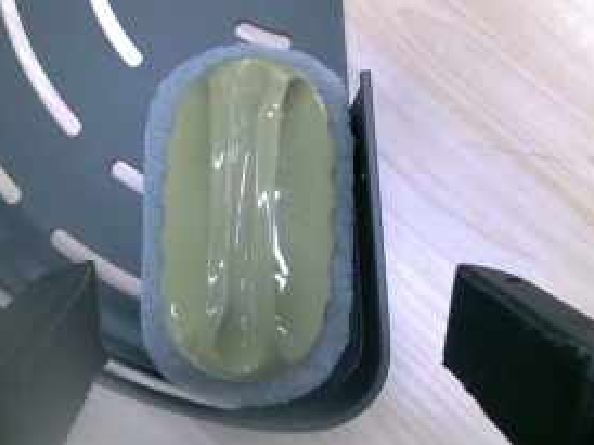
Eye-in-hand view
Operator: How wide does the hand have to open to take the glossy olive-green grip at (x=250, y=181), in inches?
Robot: About 2.3 in.
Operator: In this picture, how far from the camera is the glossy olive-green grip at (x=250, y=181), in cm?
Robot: That's 15.7 cm.
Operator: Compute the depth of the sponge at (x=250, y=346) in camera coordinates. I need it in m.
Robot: That's 0.156 m.
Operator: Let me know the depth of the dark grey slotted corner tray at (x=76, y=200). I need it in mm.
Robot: I'd say 207 mm.
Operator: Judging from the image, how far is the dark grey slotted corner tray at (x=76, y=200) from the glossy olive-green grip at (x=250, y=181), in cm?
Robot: Around 9.0 cm.
